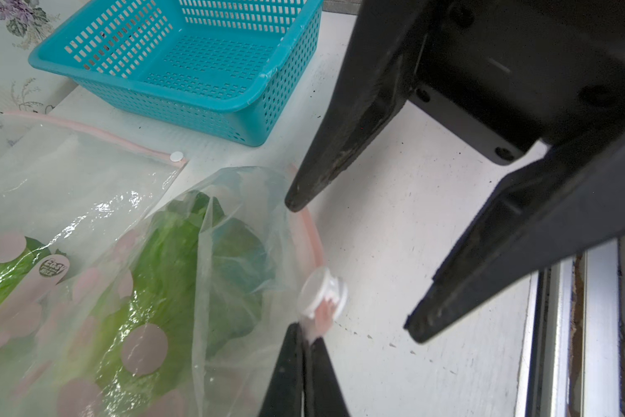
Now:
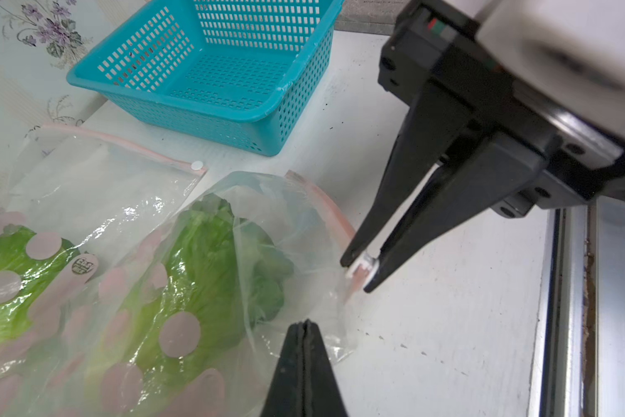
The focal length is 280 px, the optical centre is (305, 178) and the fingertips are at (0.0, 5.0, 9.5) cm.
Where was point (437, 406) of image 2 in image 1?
[425, 406]
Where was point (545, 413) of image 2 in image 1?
[532, 409]
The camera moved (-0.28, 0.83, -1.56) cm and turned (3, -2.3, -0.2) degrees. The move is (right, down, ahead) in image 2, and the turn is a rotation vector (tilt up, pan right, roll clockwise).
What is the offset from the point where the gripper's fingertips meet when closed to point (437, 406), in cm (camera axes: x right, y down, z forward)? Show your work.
Same point in image 1: (425, 406)
Lens distortion: small
Corrected for the turn = (425, 406) rotated by (-3, 2.3, 0.2) degrees = (444, 437)
Parallax in y = 437 - 406 = 31 px
Pixels from centre = 437 - 178 = 259 px
Depth = (focal length · move down - pixels from centre · move ahead) / parallax = (280 · 0.83 - 259 · (-1.56)) / 31 = (232.4 - (-404.04)) / 31 = 636.44 / 31 = 20.5 cm
Right of the camera ≈ 9.7 cm
Down from the camera ≈ 15.7 cm
Offset = (right, down, depth) - fingertips = (9.7, 15.7, 20.5) - (0.0, 5.0, 9.5) = (9.7, 10.7, 11.0) cm
If I closed now, would that point be between the fingertips? no
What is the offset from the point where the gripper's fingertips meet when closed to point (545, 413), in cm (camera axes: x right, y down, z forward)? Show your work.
Same point in image 1: (532, 409)
Lens distortion: small
Corrected for the turn = (532, 409) rotated by (-3, 2.3, 0.2) degrees = (562, 445)
Parallax in y = 445 - 413 = 32 px
Pixels from centre = 445 - 178 = 267 px
Depth = (focal length · move down - pixels from centre · move ahead) / parallax = (280 · 0.83 - 267 · (-1.56)) / 32 = (232.4 - (-416.52)) / 32 = 648.92 / 32 = 20.3 cm
Right of the camera ≈ 17.5 cm
Down from the camera ≈ 16.0 cm
Offset = (right, down, depth) - fingertips = (17.5, 16.0, 20.3) - (0.0, 5.0, 9.5) = (17.5, 11.0, 10.8) cm
If I closed now, would that point be between the fingertips? no
